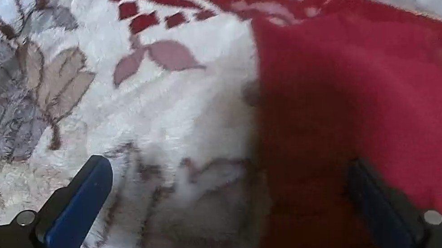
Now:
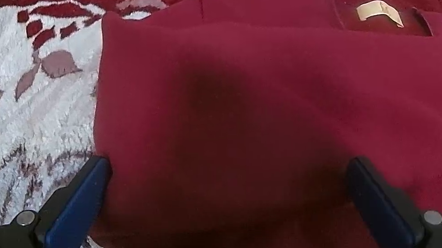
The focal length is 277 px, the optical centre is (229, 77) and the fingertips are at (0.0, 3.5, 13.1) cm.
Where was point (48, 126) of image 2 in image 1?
[173, 124]
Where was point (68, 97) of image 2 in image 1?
[198, 95]
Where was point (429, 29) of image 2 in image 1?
out of view
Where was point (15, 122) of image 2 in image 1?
[120, 113]
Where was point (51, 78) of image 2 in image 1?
[164, 69]
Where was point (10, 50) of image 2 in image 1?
[99, 29]
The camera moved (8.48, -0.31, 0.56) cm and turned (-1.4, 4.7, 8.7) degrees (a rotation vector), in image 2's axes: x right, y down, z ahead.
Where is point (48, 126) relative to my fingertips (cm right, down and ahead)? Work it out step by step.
In image 1: (173, 124)
Lens distortion: too large to triangulate
Depth: about 16.7 cm
Right of the camera: about -13.0 cm
Down from the camera: about 3.5 cm
Offset = (right, down, depth) - fingertips = (-13.0, 3.5, 16.7) - (0.0, 3.5, 13.1) = (-13.0, 0.0, 3.6) cm
Would the fingertips close on that exact spot? no
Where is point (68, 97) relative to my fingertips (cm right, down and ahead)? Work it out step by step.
In image 1: (198, 95)
Lens distortion: too large to triangulate
Depth: about 18.0 cm
Right of the camera: about -11.9 cm
Down from the camera: about 1.5 cm
Offset = (right, down, depth) - fingertips = (-11.9, 1.5, 18.0) - (0.0, 3.5, 13.1) = (-11.9, -2.0, 4.9) cm
Would the fingertips close on that exact spot? no
